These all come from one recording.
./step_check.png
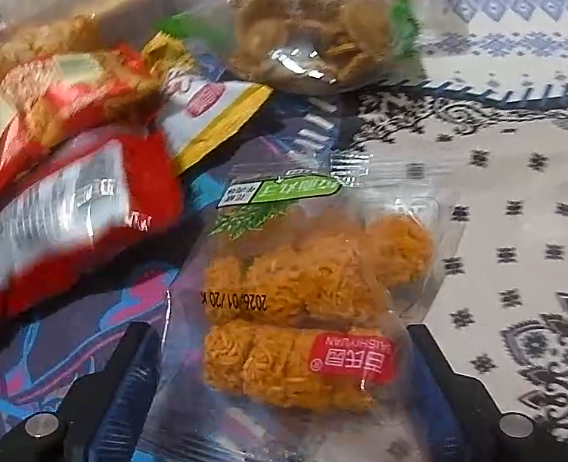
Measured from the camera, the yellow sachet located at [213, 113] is 7.3 inches away.
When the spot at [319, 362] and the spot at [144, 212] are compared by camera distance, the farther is the spot at [144, 212].
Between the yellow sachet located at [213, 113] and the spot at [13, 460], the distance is 6.0 inches.
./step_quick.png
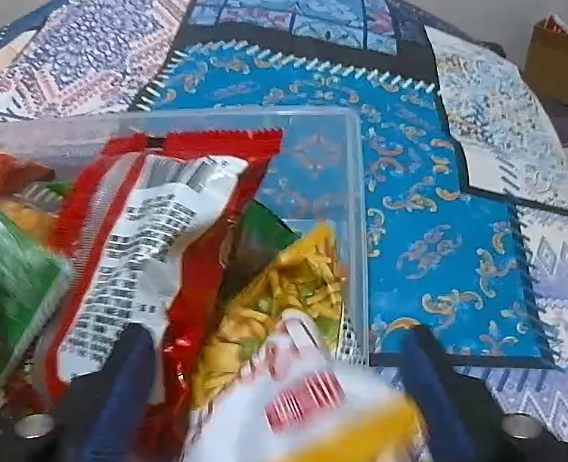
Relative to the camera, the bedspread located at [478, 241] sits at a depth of 9.7 inches.
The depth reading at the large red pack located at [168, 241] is 5.1 inches.
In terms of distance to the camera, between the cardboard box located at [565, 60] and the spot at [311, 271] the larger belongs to the cardboard box located at [565, 60].
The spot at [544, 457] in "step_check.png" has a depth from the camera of 2.5 inches.
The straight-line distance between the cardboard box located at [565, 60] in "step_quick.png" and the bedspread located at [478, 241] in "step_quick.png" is 39.8 inches.
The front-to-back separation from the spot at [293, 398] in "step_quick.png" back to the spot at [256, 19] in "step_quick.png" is 11.3 inches.
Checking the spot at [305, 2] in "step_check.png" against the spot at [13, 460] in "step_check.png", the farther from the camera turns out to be the spot at [305, 2] in "step_check.png".
